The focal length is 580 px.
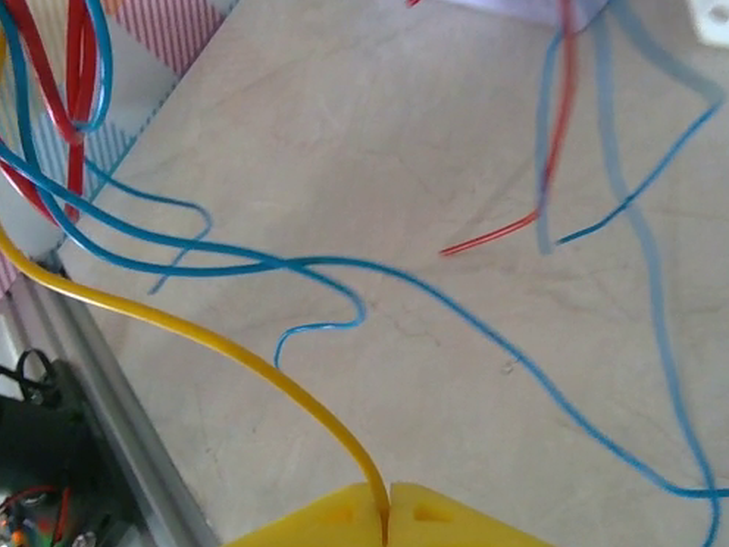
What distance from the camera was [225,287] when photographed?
40.3 cm

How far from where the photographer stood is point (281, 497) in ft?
0.951

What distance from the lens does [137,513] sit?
350 millimetres

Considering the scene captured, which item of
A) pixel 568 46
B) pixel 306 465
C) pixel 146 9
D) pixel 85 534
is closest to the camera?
pixel 306 465

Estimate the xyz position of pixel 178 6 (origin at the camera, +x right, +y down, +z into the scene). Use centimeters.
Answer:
(-20.4, -29.2, 64.7)

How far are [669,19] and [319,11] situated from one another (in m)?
0.309

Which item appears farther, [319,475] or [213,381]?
[213,381]

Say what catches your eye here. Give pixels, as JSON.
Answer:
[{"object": "single thin yellow wire", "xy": [133, 305]}]

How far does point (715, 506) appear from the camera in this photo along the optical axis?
183 mm

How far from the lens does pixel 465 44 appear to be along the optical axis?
1.209 ft

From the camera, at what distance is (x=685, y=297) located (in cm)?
21.9

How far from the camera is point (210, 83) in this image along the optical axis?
576mm

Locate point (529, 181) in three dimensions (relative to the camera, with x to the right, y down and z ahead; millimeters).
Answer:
(83, -46, 289)

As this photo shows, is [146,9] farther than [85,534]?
Yes

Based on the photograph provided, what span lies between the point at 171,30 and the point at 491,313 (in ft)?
1.812

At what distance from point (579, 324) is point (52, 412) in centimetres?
35.5

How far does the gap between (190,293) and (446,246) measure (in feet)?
0.698

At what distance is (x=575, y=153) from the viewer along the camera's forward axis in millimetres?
281
